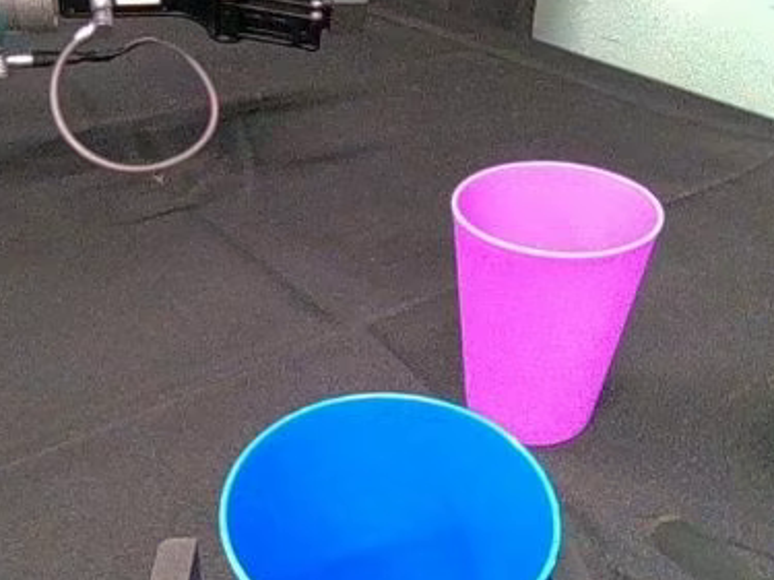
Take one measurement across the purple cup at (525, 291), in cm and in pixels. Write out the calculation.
Actual size ≈ 5.3 cm
Edge pixels: (457, 266), (621, 327)
Size in pixels = √((621 − 457)² + (327 − 266)²) = 175 px
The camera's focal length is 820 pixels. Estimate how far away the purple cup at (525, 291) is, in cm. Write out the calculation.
Depth = focal length × actual size / size in pixels = 820 × 5.3 / 175 = 24.8 cm
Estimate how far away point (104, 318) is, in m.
0.355
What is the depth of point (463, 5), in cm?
92.9
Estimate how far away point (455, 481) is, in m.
0.180
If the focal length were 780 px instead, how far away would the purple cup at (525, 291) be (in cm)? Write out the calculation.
Depth = focal length × actual size / size in pixels = 780 × 5.3 / 175 = 23.6 cm
